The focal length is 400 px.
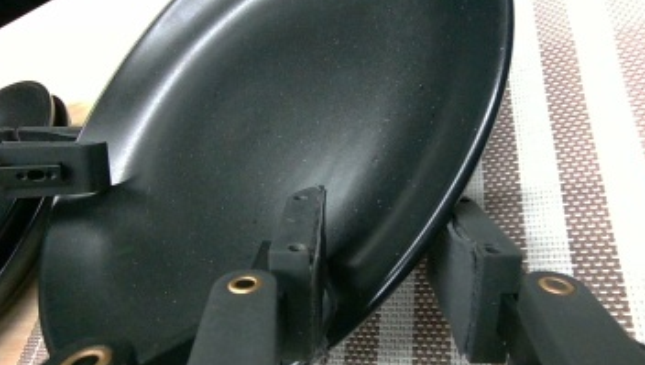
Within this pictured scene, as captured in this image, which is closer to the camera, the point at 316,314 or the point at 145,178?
the point at 316,314

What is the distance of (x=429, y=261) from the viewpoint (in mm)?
90

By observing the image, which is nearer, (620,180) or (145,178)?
(620,180)

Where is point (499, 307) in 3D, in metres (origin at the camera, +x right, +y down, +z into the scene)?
(0.032, 0.023, 0.070)

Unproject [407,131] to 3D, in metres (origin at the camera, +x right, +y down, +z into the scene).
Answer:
(0.023, -0.013, 0.104)

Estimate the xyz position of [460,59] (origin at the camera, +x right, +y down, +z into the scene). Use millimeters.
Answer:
(33, -29, 95)

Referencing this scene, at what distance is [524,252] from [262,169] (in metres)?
0.096

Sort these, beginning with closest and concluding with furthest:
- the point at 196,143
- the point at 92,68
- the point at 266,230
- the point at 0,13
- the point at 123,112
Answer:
the point at 266,230, the point at 196,143, the point at 123,112, the point at 92,68, the point at 0,13

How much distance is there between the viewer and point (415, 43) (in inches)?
4.67

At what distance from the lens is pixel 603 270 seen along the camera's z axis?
0.102 m

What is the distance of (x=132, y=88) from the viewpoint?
21.6cm

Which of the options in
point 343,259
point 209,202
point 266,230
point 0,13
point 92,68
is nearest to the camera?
point 343,259

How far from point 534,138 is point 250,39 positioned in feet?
0.445

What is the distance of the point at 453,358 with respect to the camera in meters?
0.110

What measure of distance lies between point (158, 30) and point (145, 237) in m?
0.114

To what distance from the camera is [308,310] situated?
7.3cm

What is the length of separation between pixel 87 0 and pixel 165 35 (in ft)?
1.085

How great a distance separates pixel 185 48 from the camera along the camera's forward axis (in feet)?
0.706

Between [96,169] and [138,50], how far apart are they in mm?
71

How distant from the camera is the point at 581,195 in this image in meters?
0.114

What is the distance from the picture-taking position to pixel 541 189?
120 millimetres

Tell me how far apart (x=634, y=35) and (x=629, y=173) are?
5.3 centimetres

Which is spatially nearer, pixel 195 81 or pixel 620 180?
pixel 620 180
